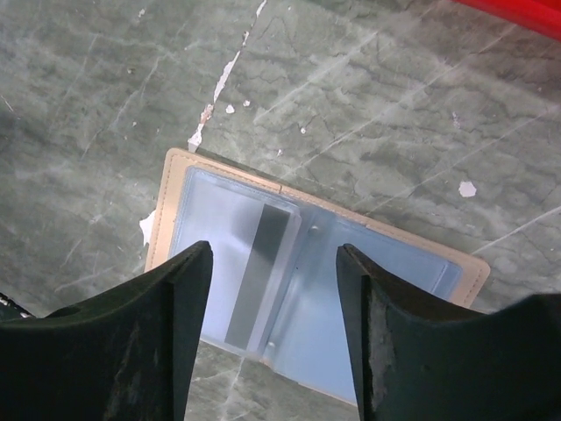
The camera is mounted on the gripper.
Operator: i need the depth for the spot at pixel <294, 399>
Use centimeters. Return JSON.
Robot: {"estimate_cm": 20.3}
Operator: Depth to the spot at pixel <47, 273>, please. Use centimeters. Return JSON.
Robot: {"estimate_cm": 21.8}
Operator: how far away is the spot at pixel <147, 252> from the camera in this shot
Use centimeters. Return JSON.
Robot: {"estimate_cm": 19.5}
